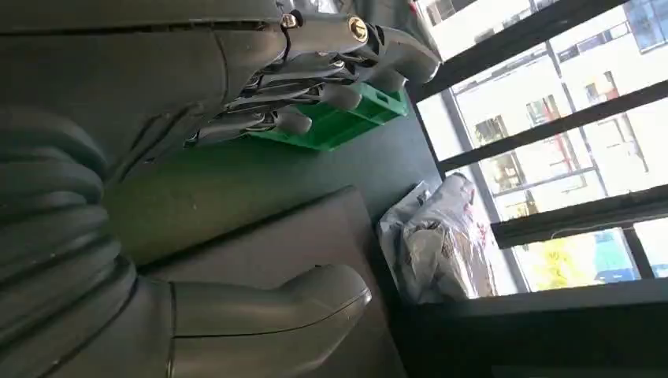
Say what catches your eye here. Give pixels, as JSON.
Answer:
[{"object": "green box", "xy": [339, 127]}]

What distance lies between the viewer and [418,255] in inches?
15.52

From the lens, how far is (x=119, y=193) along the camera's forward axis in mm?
234

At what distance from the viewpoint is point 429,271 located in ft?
1.291
